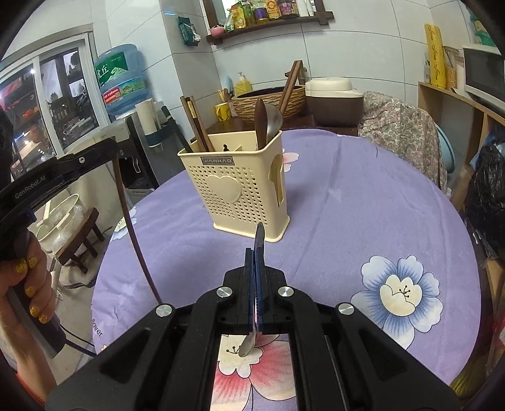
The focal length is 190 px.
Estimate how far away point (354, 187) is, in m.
0.350
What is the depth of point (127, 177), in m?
0.990
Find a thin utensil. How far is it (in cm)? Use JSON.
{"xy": [260, 112], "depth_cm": 20.2}
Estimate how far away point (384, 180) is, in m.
0.342
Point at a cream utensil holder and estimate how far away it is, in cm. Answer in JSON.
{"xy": [240, 186], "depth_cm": 24.9}
